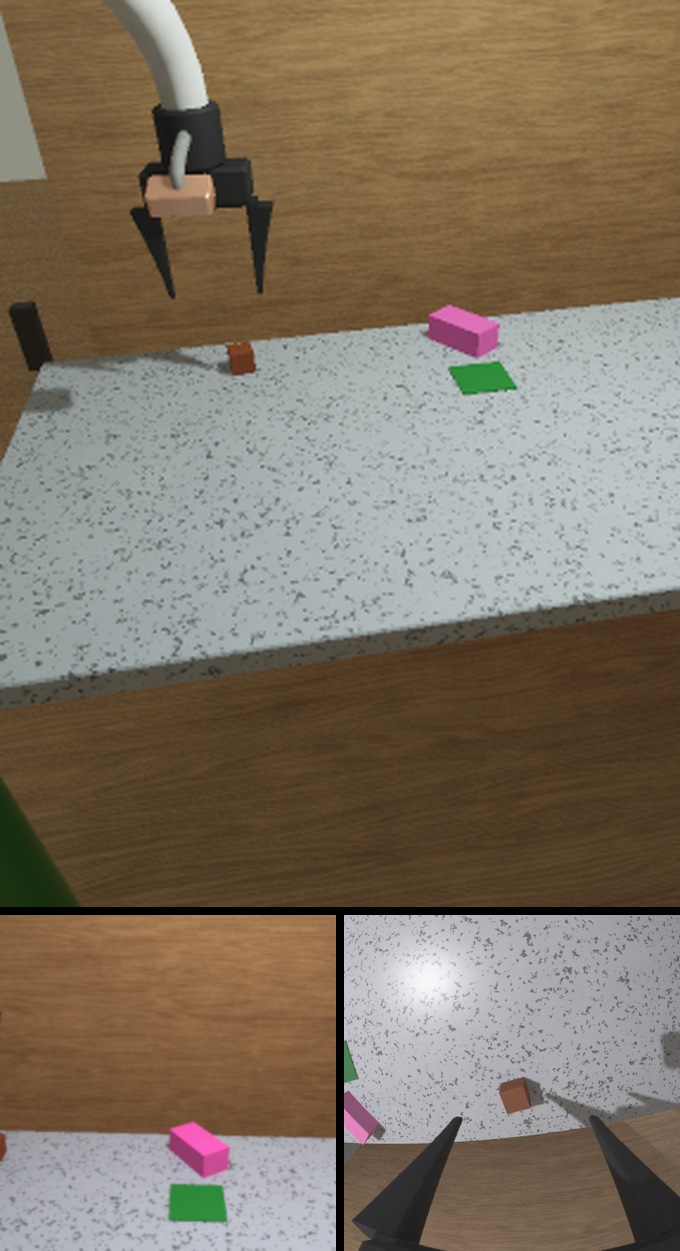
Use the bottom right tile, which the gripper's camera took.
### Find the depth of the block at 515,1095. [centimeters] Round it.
25 cm

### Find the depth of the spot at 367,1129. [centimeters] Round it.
29 cm

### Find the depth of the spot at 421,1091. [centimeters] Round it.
29 cm

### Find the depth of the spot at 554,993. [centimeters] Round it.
22 cm

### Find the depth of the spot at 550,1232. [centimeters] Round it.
43 cm

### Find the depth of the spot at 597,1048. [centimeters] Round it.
25 cm

